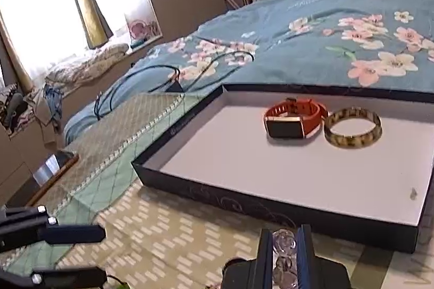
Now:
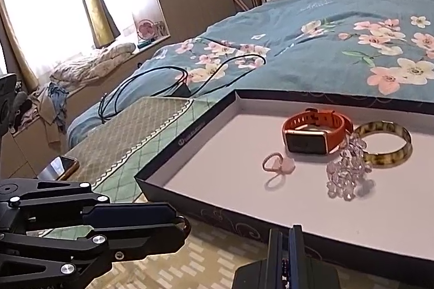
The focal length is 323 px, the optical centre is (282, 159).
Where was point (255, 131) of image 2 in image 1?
[240, 120]
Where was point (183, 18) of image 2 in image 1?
[175, 17]
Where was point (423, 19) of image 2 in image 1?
[406, 14]
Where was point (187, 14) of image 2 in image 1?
[179, 14]
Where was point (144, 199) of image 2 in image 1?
[140, 182]
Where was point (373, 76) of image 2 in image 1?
[354, 69]
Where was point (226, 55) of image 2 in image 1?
[217, 53]
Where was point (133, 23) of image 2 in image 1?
[125, 24]
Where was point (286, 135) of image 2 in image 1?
[267, 122]
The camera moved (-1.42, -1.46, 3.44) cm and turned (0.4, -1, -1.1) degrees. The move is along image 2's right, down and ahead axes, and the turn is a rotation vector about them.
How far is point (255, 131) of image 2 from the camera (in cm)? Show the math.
Match in image 1: (240, 120)
Lens distortion: small
With the camera's turn undone = (240, 120) rotated by (-0.4, 1, 1.1) degrees = (246, 122)
Disparity in x = 246 - 255 = -9 px, too small to triangulate
Estimated depth ≈ 38.0 cm
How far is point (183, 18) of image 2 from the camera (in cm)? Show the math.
Match in image 1: (175, 17)
Lens distortion: too large to triangulate
Estimated depth ≈ 244.6 cm
